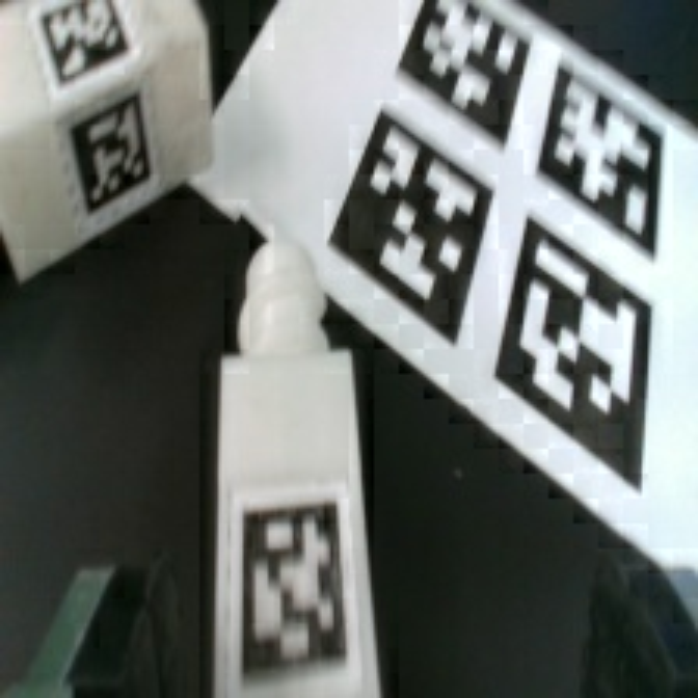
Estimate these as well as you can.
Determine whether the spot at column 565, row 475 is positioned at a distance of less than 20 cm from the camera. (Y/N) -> Y
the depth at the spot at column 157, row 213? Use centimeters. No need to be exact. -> Looks like 16 cm.
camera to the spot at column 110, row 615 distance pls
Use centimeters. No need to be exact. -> It's roughly 7 cm from the lens.
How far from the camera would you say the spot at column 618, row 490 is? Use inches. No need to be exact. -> 6 in from the camera.
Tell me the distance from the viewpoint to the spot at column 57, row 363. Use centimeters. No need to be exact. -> Roughly 14 cm from the viewpoint.
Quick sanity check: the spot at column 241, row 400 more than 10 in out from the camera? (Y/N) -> N
